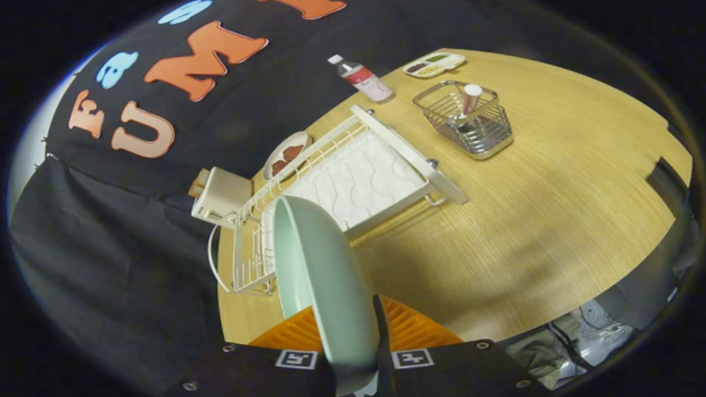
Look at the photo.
Query: what is distance of the white box at x=221, y=194 to the camera
Result: 61.4 cm from the camera.
Query: From this vantage point, how far off is the small bottle at x=362, y=80?
Result: Close to 47.3 cm.
Query: Estimate the camera's range to the wooden table at x=533, y=221.
Result: It's 19.9 cm away.
Query: Give me the range from the camera to the white dish rack at x=349, y=177.
Result: About 40.7 cm.
Query: I'd like the distance from the camera to the plate at x=320, y=280.
Result: It's about 9.0 cm away.
